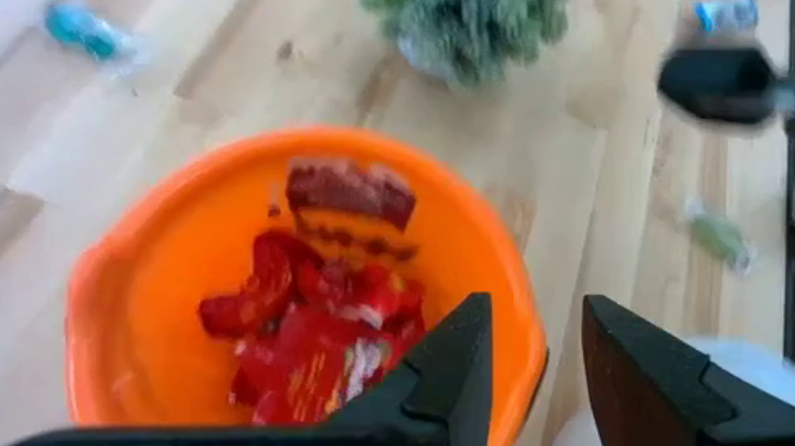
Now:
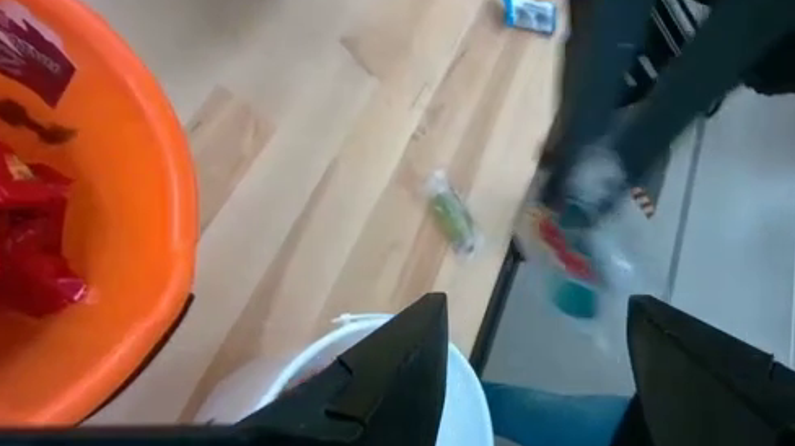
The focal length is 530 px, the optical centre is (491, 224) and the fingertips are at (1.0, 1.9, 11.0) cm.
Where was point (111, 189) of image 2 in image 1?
[455, 284]
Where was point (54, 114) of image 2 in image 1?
[404, 238]
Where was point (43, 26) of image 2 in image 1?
[395, 175]
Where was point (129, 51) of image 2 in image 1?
[450, 172]
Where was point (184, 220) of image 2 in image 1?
[525, 296]
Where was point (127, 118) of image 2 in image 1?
[458, 224]
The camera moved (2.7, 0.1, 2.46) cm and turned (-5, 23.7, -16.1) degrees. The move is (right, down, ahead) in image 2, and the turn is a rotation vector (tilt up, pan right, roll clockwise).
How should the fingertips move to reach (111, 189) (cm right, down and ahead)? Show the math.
Match in image 1: (455, 284)
Lens distortion: small
With the camera's turn undone = (455, 284) rotated by (5, -23.7, 16.1) degrees = (207, 195)
Disparity in x = 207 - 111 = 96 px
Pixels from centre = 207 - 491 = -284 px
Depth = (focal length × move right - pixels from centre × move ahead) / disparity = (530 × 2.7 - (-284) × 2.46) / 96 = (1431 - (-698.64)) / 96 = 2129.64 / 96 = 22.2 cm
Right of the camera ≈ -16.2 cm
Down from the camera ≈ -1.5 cm
From the fingertips = (right, down, depth) - fingertips = (-16.2, -1.5, 22.2) - (1.0, 1.9, 11.0) = (-17.2, -3.4, 11.2) cm
Between the fingers? no
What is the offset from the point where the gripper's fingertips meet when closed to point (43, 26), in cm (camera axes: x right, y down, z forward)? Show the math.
Match in image 1: (395, 175)
Lens distortion: small
With the camera's turn undone = (395, 175) rotated by (5, -23.7, 16.1) degrees = (164, 50)
Disparity in x = 164 - 43 = 121 px
Pixels from centre = 164 - 491 = -327 px
Depth = (focal length × move right - pixels from centre × move ahead) / disparity = (530 × 2.7 - (-327) × 2.46) / 121 = (1431 - (-804.42)) / 121 = 2235.42 / 121 = 18.5 cm
Right of the camera ≈ -15.9 cm
Down from the camera ≈ -7.0 cm
From the fingertips = (right, down, depth) - fingertips = (-15.9, -7.0, 18.5) - (1.0, 1.9, 11.0) = (-16.9, -8.9, 7.5) cm
Between the fingers? no
